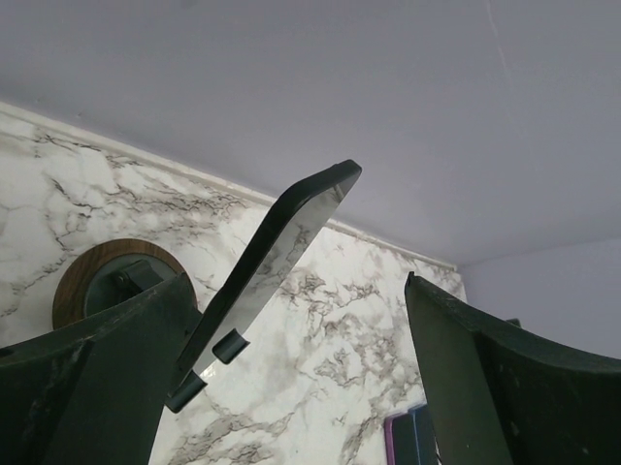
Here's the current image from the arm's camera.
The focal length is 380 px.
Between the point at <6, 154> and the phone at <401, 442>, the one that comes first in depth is the point at <6, 154>.
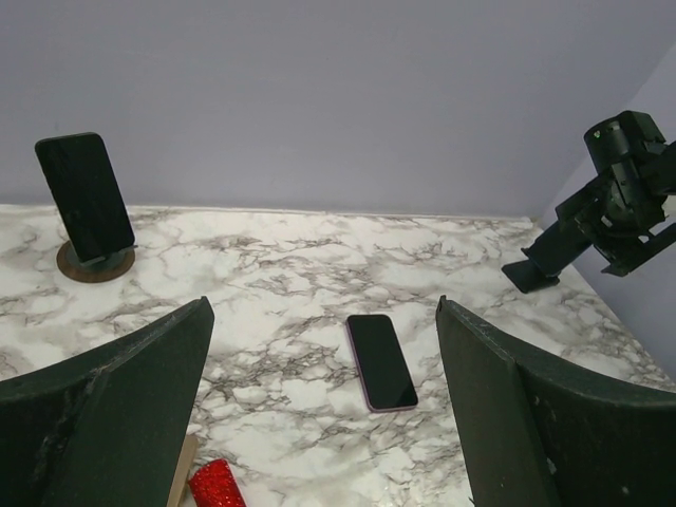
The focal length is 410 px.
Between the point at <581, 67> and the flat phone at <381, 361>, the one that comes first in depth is the flat phone at <381, 361>.
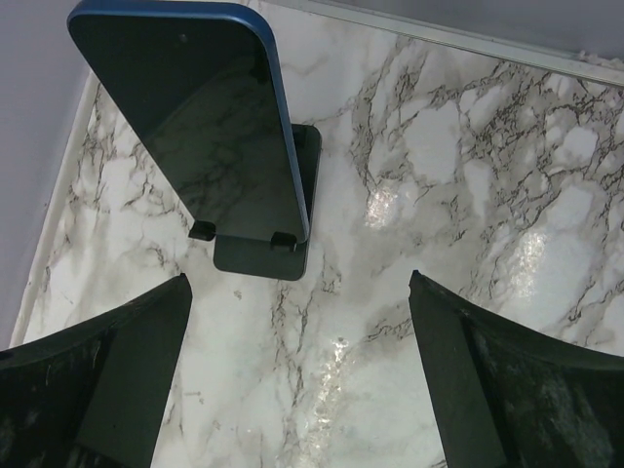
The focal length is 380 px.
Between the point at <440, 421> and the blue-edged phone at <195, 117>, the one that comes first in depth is the point at <440, 421>.
